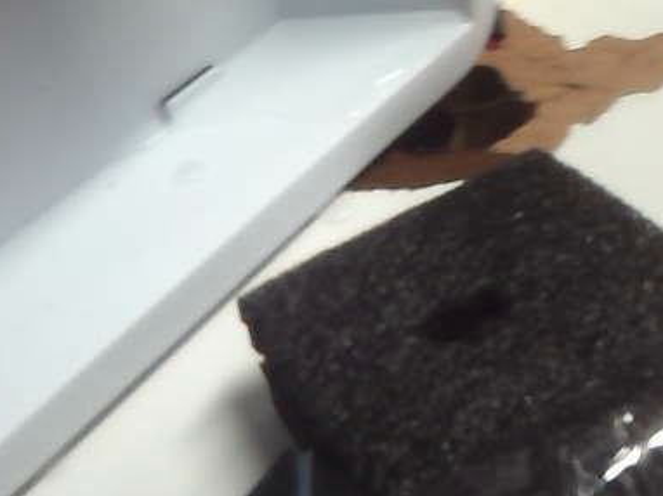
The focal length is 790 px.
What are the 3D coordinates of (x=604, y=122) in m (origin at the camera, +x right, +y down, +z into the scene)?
(0.072, -0.033, 0.211)

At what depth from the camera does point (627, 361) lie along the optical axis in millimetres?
113

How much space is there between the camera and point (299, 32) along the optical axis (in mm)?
228

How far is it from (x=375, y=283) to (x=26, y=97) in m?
0.098

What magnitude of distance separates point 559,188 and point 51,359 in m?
0.111

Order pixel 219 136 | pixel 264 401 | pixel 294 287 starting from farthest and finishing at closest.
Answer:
pixel 219 136, pixel 264 401, pixel 294 287

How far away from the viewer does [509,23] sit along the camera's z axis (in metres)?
0.252

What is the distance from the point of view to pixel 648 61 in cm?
22.5

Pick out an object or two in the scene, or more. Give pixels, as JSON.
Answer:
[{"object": "dark dimple", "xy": [462, 314]}]

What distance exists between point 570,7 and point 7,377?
196mm

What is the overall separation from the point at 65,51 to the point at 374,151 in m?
0.080

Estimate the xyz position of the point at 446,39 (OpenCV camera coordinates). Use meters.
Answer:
(0.031, -0.056, 0.216)

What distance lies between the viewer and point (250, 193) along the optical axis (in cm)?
19.3

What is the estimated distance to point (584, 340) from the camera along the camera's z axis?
11.7cm

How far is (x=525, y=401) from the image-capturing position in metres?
0.112

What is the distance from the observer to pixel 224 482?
0.158 metres

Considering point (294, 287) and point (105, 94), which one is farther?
point (105, 94)

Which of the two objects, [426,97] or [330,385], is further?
[426,97]
